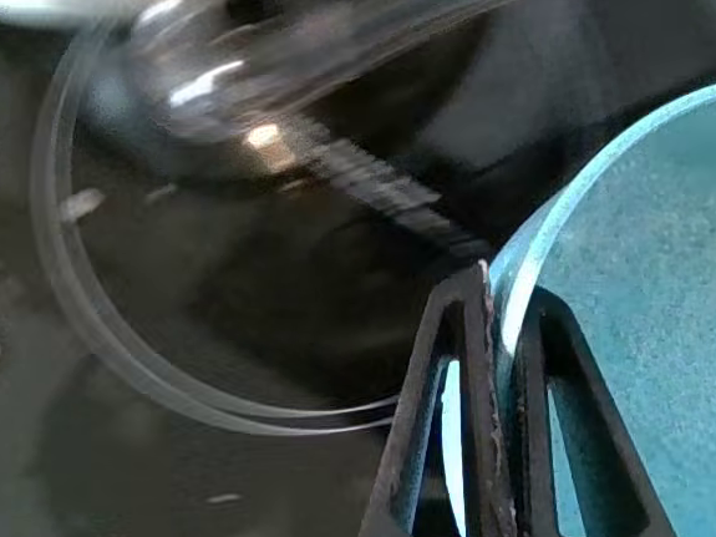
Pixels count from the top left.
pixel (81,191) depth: 28 cm.
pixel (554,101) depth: 26 cm.
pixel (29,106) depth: 29 cm.
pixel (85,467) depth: 27 cm.
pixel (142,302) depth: 28 cm.
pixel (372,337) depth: 26 cm.
